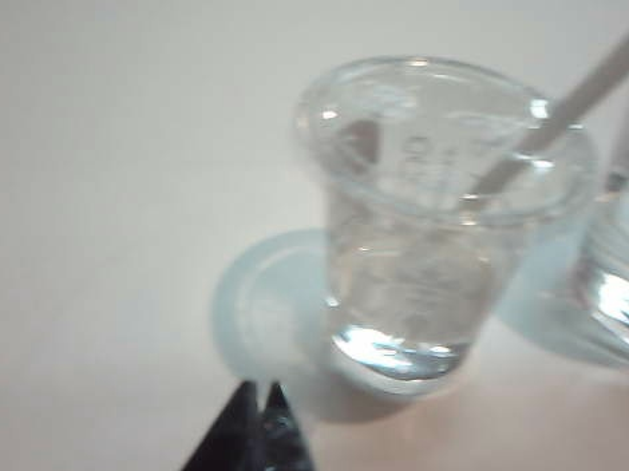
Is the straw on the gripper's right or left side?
right

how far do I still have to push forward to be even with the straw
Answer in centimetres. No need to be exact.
10 cm

